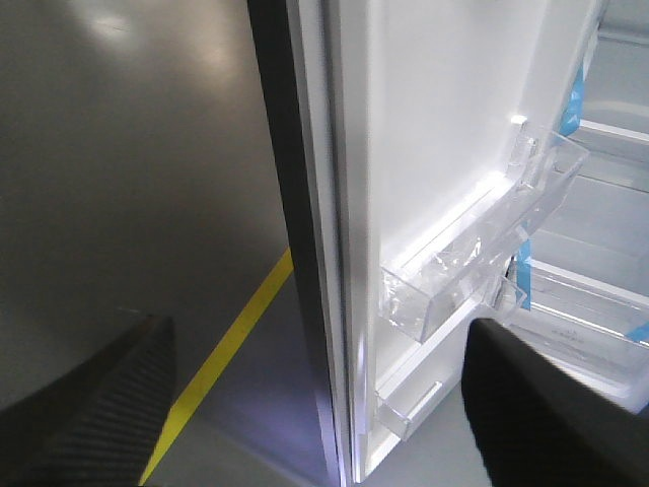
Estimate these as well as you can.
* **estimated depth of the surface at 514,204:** 0.577 m
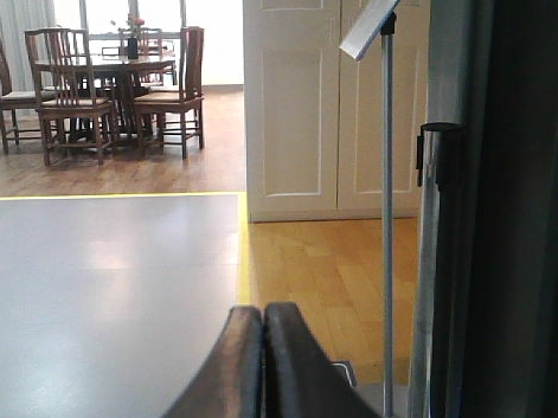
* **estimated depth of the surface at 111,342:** 1.986 m
